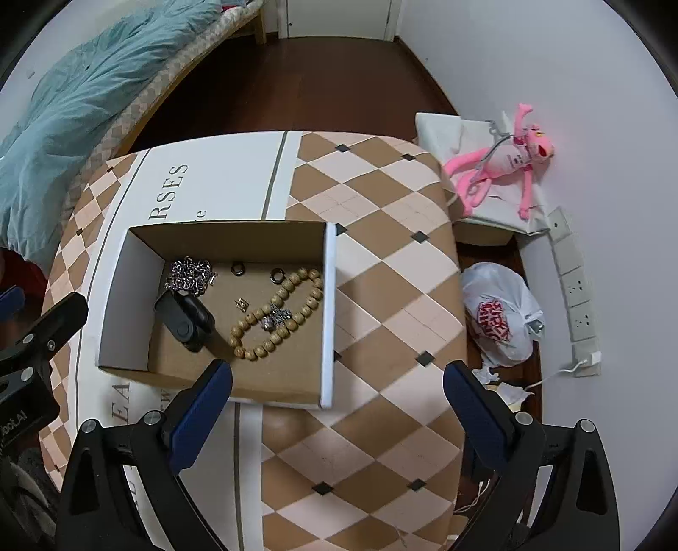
Of the black watch @ 184,316 and the white plastic bag @ 500,318, the more remote from the camera is the white plastic bag.
In this photo, of the pink plush toy @ 509,161 and the surface at 288,432, the one closer to the camera is the surface at 288,432.
Out of the open cardboard box @ 329,305 and the tiny gold stud @ 240,303, closest to the camera is the open cardboard box.
Relative to the camera, the surface at 411,433 sits at a depth of 20 cm.
Seen from the camera, the surface at 354,457 lies at a depth of 19 cm.
